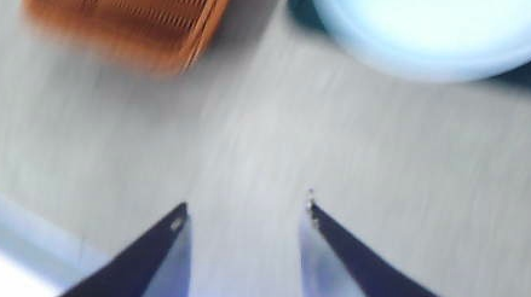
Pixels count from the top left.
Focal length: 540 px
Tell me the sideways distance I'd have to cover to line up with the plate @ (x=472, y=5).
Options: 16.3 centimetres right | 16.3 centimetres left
16.3 centimetres right
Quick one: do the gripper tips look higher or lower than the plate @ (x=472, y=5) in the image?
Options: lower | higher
lower
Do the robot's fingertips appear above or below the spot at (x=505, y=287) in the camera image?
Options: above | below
above
